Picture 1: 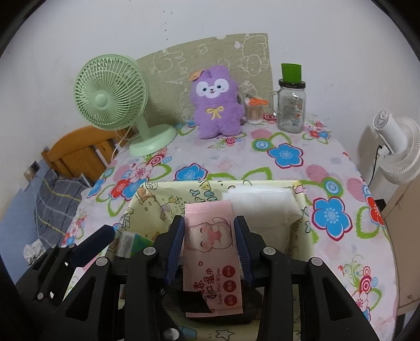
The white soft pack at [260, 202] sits 14.1 cm from the camera.
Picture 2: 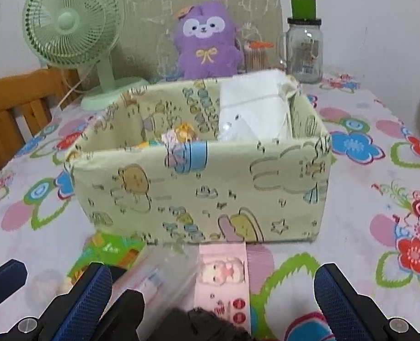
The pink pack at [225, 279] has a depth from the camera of 20.1 cm.
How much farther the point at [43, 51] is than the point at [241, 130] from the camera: 23.0 cm.
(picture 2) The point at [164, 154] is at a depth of 18.5 cm.
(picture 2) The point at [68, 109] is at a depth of 63.8 cm.
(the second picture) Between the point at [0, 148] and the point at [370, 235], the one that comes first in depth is the point at [370, 235].
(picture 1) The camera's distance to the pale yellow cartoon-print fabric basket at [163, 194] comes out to 20.5 cm.
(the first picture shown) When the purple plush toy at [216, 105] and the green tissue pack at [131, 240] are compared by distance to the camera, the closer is the green tissue pack.
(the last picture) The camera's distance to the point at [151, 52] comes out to 69.1 cm.
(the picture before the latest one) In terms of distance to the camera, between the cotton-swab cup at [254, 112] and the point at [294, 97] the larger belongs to the cotton-swab cup at [254, 112].
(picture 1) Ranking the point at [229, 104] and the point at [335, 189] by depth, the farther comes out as the point at [229, 104].
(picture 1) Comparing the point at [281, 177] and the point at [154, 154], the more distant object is the point at [154, 154].
